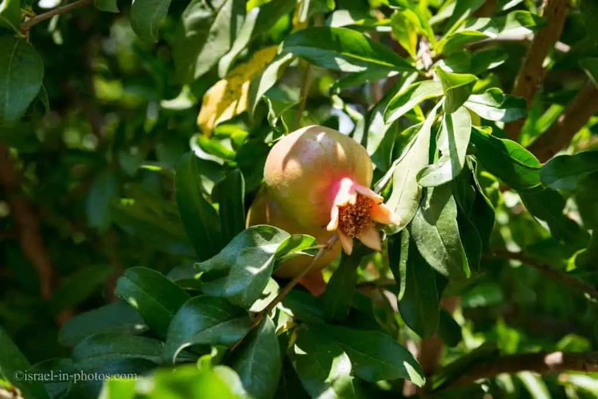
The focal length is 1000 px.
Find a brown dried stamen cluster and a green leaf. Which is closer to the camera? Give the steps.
Brown dried stamen cluster: pixel (355, 216), depth ≈ 50.5 cm
Green leaf: pixel (343, 50), depth ≈ 57.5 cm
Comparison: 50.5 < 57.5
Closer: brown dried stamen cluster
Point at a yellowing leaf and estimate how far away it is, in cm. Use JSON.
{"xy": [232, 91], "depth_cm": 63.9}
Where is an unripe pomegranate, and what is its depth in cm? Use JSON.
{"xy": [322, 189], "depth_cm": 50.7}
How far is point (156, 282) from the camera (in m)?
0.514
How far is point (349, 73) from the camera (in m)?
0.593
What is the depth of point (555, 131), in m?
0.656
